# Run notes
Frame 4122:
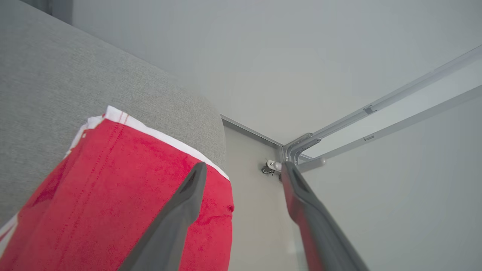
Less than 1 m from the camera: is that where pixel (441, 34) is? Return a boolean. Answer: true
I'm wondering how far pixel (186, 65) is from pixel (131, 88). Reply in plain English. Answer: 0.351 m or so.
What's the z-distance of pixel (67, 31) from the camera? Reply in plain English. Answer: Depth: 0.237 m.
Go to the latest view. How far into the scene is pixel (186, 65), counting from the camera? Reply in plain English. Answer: Its depth is about 0.559 m.
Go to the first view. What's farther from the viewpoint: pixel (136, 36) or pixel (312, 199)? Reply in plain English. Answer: It would be pixel (136, 36).
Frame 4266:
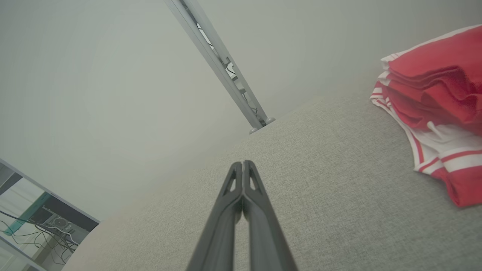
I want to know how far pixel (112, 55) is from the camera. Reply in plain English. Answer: Its depth is about 0.573 m.
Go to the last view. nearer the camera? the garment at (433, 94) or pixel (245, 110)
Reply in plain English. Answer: The garment at (433, 94) is closer to the camera.
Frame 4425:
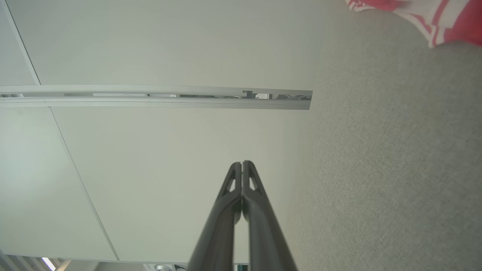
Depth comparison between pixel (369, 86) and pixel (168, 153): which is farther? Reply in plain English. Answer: Pixel (168, 153) is the farther one.
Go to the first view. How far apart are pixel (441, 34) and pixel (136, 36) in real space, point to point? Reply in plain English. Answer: Somewhere around 0.809 m.
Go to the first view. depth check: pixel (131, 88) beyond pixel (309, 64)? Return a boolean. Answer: false
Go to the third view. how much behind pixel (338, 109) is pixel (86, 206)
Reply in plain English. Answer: Pixel (86, 206) sits 0.606 m further back.
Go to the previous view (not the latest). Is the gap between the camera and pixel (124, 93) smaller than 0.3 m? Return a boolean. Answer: false
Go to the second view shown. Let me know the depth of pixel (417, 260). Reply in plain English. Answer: The depth is 0.125 m.
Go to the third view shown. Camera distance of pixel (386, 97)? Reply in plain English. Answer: Roughly 0.166 m from the viewpoint.
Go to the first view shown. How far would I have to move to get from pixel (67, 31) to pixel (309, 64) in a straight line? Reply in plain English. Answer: Best guess: 0.548 m.
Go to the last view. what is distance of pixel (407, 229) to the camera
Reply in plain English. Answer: Close to 0.140 m.
